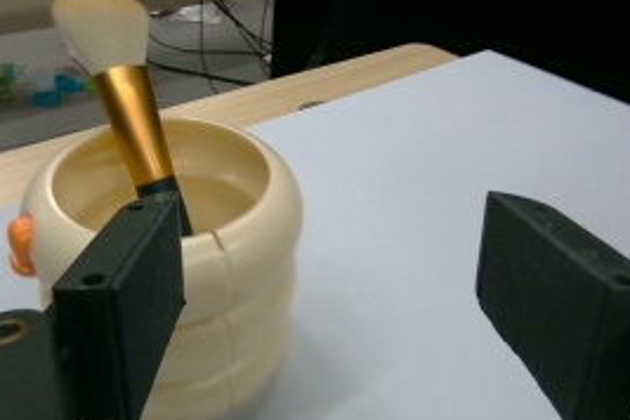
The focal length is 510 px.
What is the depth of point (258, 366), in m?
0.212
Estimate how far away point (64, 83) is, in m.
1.726
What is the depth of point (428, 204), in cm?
35.2
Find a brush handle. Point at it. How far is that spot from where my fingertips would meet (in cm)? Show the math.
Where the fingertips would meet: pixel (336, 219), depth ≈ 11.2 cm
Brush handle: pixel (126, 90), depth ≈ 19.2 cm
Forward = object depth - fingertip depth = 19.2 - 11.2 = 8.0 cm
Right of the fingertips ≈ -7.1 cm
Down from the fingertips ≈ -4.4 cm
Distance = sqrt(forward^2 + right^2 + down^2) = sqrt(8.0^2 + (-7.1)^2 + (-4.4)^2) = 11.6 cm
